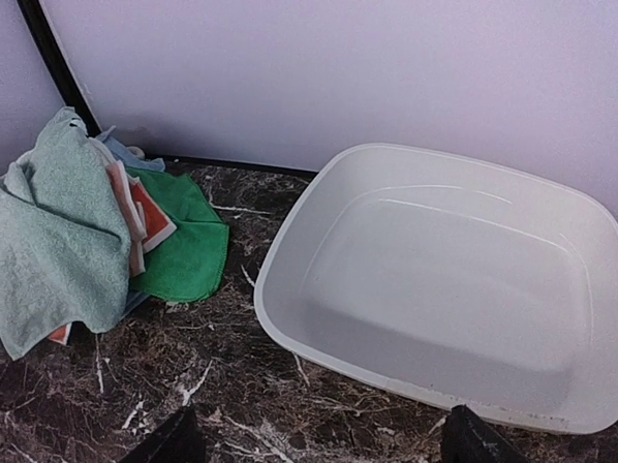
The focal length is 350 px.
The lateral offset of the cloth near [65, 240] from the gripper fingertips is 25.5 centimetres to the left.
The gripper's remaining advance to be level with the cloth near [65, 240] is 20.2 centimetres.
